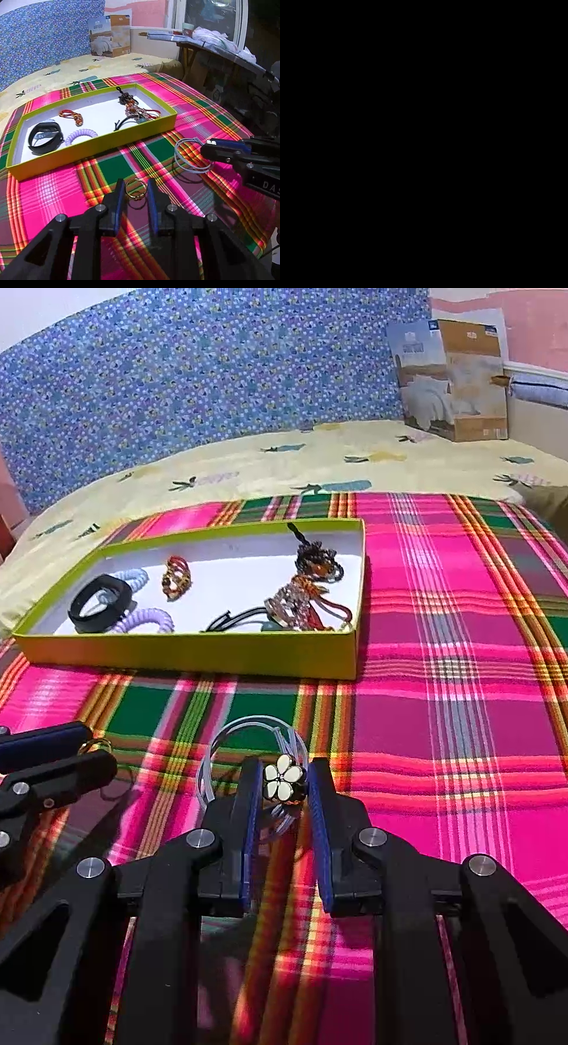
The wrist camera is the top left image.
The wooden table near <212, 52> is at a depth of 16.6 inches.
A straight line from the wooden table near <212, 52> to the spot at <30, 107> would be 28.1 inches long.
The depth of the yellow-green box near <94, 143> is 6.3 inches.
